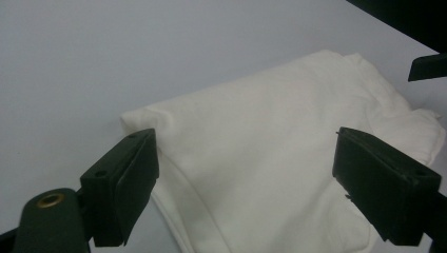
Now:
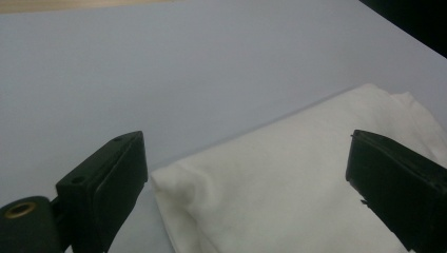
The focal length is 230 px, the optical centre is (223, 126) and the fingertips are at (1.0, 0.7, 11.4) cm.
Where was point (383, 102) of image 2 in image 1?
[335, 62]
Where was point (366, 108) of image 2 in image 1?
[320, 66]
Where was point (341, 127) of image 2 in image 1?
[296, 81]
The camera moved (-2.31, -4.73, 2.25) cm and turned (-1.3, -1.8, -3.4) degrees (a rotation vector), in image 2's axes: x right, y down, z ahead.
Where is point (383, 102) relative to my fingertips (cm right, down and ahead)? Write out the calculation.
Same point in image 1: (335, 62)
Lens distortion: small
With the camera's turn undone = (335, 62) rotated by (1.3, 1.8, 3.4) degrees = (349, 62)
Parallax in y = 62 - 102 = -40 px
Pixels from centre = 62 - 126 = -64 px
Depth = (focal length * move down - pixels from centre * move ahead) / parallax = (230 * (-4.73) - (-64) * 2.25) / (-40) = (-1087.9 - (-144)) / (-40) = -943.9 / (-40) = 23.6 cm
Right of the camera: about 16.6 cm
Down from the camera: about -2.5 cm
Offset = (right, down, depth) - fingertips = (16.6, -2.5, 23.6) - (1.0, 0.7, 11.4) = (15.6, -3.2, 12.2) cm
Between the fingers? no
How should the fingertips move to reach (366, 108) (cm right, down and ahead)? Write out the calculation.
Same point in image 1: (320, 66)
Lens distortion: small
With the camera's turn undone = (320, 66) rotated by (1.3, 1.8, 3.4) degrees = (333, 66)
Parallax in y = 66 - 108 = -42 px
Pixels from centre = 66 - 126 = -60 px
Depth = (focal length * move down - pixels from centre * move ahead) / parallax = (230 * (-4.73) - (-60) * 2.25) / (-42) = (-1087.9 - (-135)) / (-42) = -952.9 / (-42) = 22.7 cm
Right of the camera = (x - centre x) * depth / focal length = (366 - 223) * 22.7 / 230 = 14.1 cm
Down from the camera = (y - centre y) * depth / focal length = (108 - 126) * 22.7 / 230 = -1.8 cm
Offset = (right, down, depth) - fingertips = (14.1, -1.8, 22.7) - (1.0, 0.7, 11.4) = (13.1, -2.5, 11.3) cm
Between the fingers? no
